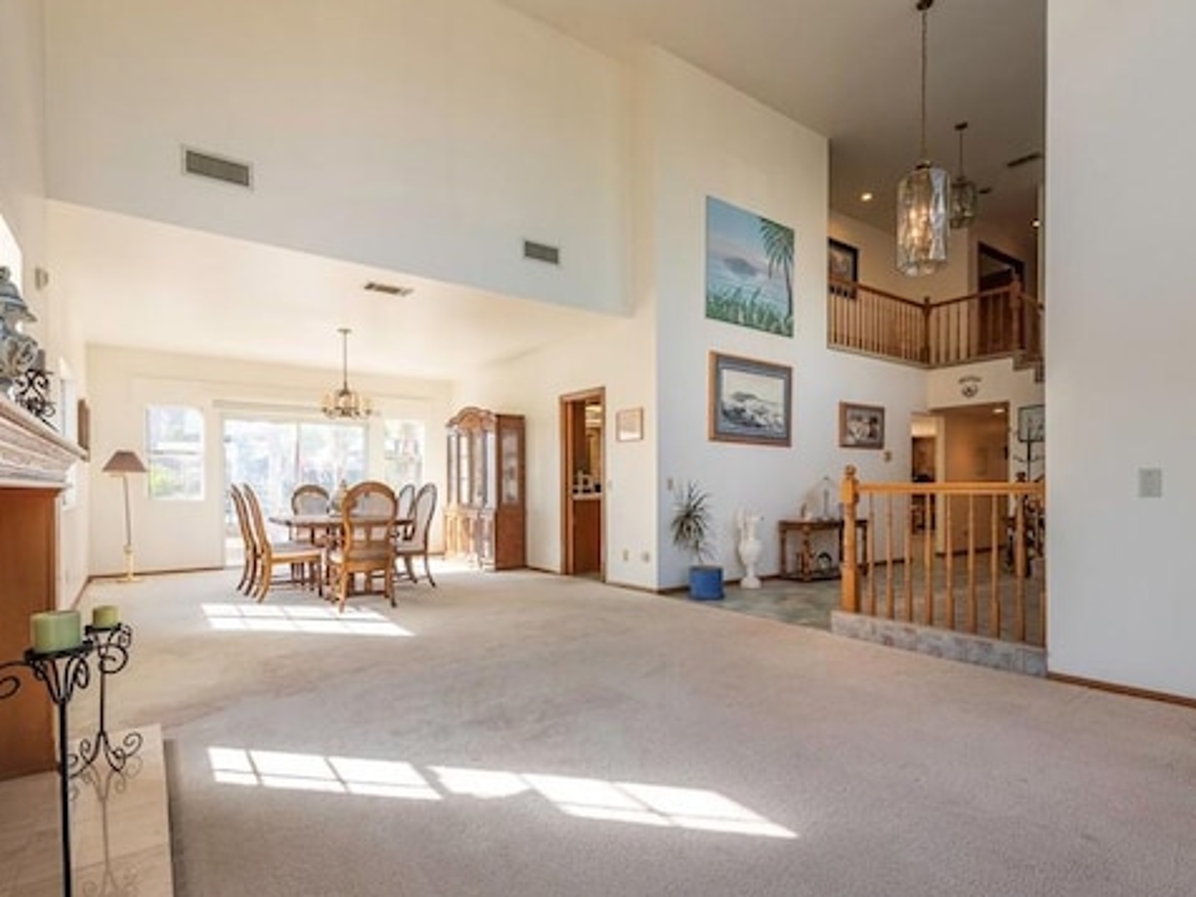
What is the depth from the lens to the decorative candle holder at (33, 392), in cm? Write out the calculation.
Opposite edges: (44, 368), (44, 422)
Physical size parallel to the image plane ≈ 21.7 cm
Size in the image = 422 − 368 = 54 px
Focal length ≈ 640 px
Depth = focal length × physical size / size in the image = 640 × 21.7 / 54 = 257.2 cm
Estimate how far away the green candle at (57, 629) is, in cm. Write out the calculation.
Opposite edges: (30, 631), (83, 631)
Physical size parallel to the image plane ≈ 11.2 cm
Size in the image = 83 − 30 = 53 px
Depth = focal length × physical size / size in the image = 640 × 11.2 / 53 = 135.2 cm
